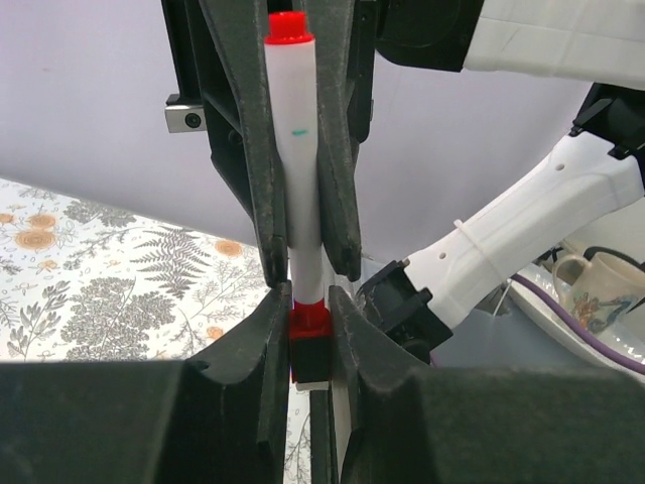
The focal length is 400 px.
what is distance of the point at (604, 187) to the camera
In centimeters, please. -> Around 30.9 cm.
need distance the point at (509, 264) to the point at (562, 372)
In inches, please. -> That's roughly 13.5 in.
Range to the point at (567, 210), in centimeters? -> 31.9 cm.
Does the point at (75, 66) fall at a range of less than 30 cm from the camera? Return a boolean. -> false
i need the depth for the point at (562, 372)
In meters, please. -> The camera is 0.033 m from the point at (562, 372).
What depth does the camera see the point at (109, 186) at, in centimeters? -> Close to 61.4 cm.
